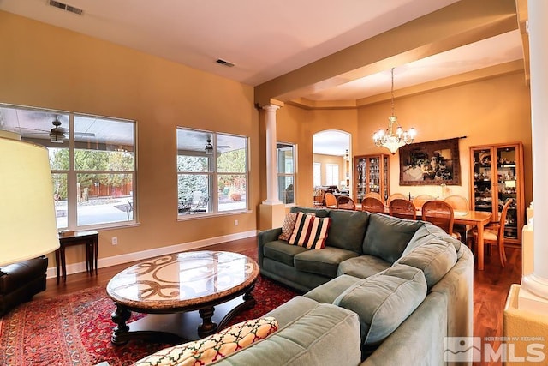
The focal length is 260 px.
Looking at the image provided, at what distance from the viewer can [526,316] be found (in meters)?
1.09

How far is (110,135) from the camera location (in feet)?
13.4

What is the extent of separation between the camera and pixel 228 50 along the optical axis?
13.8 feet

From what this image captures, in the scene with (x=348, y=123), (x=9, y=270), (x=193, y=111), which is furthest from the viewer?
(x=348, y=123)

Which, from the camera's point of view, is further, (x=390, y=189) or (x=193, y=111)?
(x=390, y=189)

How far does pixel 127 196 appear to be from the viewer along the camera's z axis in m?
4.22

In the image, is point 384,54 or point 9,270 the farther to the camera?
point 384,54

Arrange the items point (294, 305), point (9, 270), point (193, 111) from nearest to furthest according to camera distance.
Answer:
1. point (294, 305)
2. point (9, 270)
3. point (193, 111)

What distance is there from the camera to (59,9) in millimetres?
3176

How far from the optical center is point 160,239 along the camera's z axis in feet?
14.8

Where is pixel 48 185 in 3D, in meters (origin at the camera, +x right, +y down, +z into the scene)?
(-0.65, 0.01, 0.74)

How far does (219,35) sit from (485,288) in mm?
4795

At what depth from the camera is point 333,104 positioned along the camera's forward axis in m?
7.02

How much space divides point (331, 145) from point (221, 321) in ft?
35.4

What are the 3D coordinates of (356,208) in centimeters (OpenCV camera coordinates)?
(161, 50, 496)

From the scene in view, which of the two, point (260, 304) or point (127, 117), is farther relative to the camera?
point (127, 117)

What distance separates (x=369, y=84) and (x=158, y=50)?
14.2 feet

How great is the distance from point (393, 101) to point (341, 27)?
11.5 feet

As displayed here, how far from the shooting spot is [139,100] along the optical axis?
13.9 ft

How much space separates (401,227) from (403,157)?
4.28 meters

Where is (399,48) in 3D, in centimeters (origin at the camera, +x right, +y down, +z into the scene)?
(171, -183, 348)

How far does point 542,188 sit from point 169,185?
15.2 ft

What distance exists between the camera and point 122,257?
4055 millimetres
